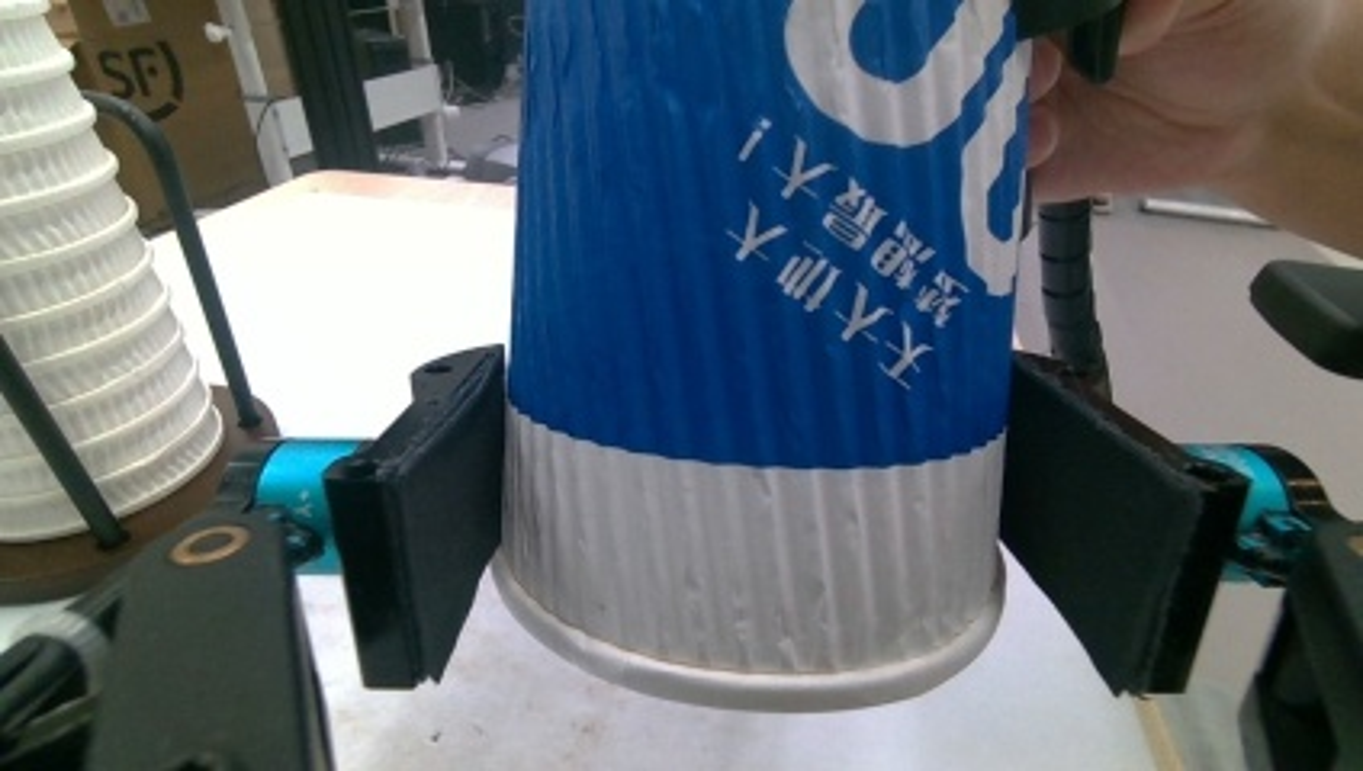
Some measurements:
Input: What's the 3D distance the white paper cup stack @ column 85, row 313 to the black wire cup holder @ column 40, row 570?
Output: 80 mm.
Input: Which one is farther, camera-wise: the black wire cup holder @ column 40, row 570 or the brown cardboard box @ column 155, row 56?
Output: The brown cardboard box.
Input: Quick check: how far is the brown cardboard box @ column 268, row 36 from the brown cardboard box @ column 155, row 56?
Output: 417 mm.
